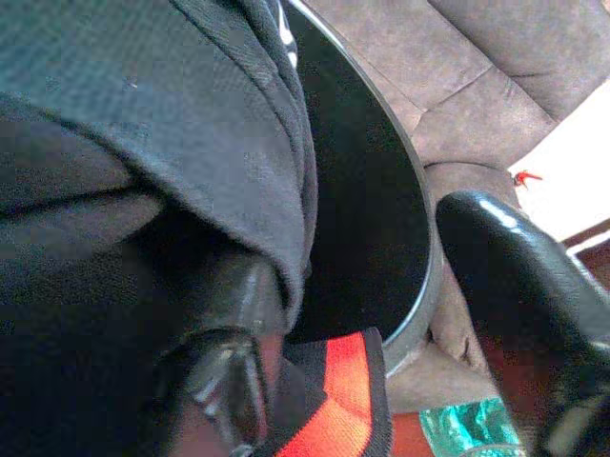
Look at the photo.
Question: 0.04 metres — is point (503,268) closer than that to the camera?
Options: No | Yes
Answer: No

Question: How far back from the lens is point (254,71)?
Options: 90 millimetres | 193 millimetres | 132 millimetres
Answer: 90 millimetres

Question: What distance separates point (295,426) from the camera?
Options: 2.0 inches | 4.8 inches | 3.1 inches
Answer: 3.1 inches

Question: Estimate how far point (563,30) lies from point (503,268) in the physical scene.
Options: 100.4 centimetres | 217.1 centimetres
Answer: 100.4 centimetres

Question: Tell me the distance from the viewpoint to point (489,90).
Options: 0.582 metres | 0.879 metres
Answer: 0.879 metres

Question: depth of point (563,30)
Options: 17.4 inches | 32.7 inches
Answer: 32.7 inches

